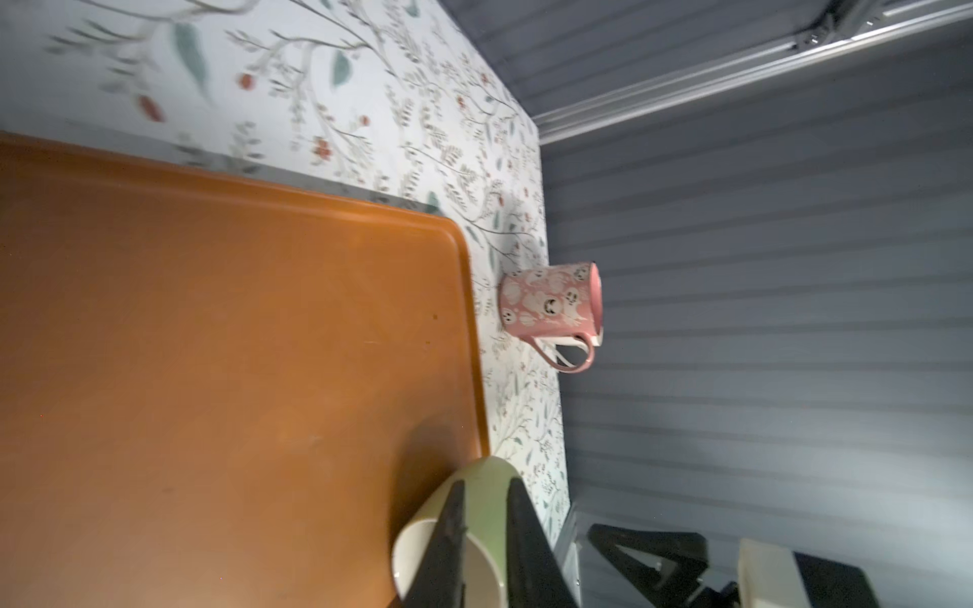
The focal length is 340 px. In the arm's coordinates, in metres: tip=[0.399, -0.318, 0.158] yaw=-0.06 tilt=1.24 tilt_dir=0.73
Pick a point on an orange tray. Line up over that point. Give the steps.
Orange tray: at (241, 389)
Spot straight below the gripper: (221, 463)
Gap right in the picture ≈ 0.002 m
Gap up in the picture ≈ 0.030 m
Picture right, in the arm's axes = (cos(yaw), sin(yaw)) = (cos(-0.06), sin(-0.06)) = (0.998, -0.060)
Picture up, in the arm's axes = (-sin(yaw), cos(yaw)) = (0.060, 0.998)
Move = gap right × picture right + gap up × picture up = 0.002 × (0.998, -0.060) + 0.030 × (0.060, 0.998) = (0.004, 0.030) m
Target = tip + move = (0.399, -0.318) + (0.004, 0.030) = (0.403, -0.288) m
Length of the move = √(0.004² + 0.030²) = 0.030 m
Lined up before moving (within 0.02 m)? 0.030 ≥ 0.02, so no
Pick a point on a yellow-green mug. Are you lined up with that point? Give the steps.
Yellow-green mug: at (488, 473)
Spot straight below the gripper: (221, 463)
Gap right in the picture ≈ 0.165 m
Gap up in the picture ≈ -0.026 m
Picture right, in the arm's axes = (cos(yaw), sin(yaw)) = (cos(-0.06), sin(-0.06)) = (0.998, -0.060)
Picture up, in the arm's axes = (-sin(yaw), cos(yaw)) = (0.060, 0.998)
Move = gap right × picture right + gap up × picture up = 0.165 × (0.998, -0.060) + (-0.026) × (0.060, 0.998) = (0.163, -0.036) m
Target = tip + move = (0.399, -0.318) + (0.163, -0.036) = (0.562, -0.354) m
Length of the move = √(0.163² + (-0.036)²) = 0.167 m
Lined up (within 0.02 m)? 0.167 ≥ 0.02, so no
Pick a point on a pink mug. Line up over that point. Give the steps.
Pink mug: at (552, 296)
Spot straight below the gripper: (221, 463)
Gap right in the picture ≈ 0.287 m
Gap up in the picture ≈ 0.136 m
Picture right, in the arm's axes = (cos(yaw), sin(yaw)) = (cos(-0.06), sin(-0.06)) = (0.998, -0.060)
Picture up, in the arm's axes = (-sin(yaw), cos(yaw)) = (0.060, 0.998)
Move = gap right × picture right + gap up × picture up = 0.287 × (0.998, -0.060) + 0.136 × (0.060, 0.998) = (0.295, 0.119) m
Target = tip + move = (0.399, -0.318) + (0.295, 0.119) = (0.694, -0.199) m
Length of the move = √(0.295² + 0.119²) = 0.318 m
Lined up before moving (within 0.02 m)? 0.318 ≥ 0.02, so no
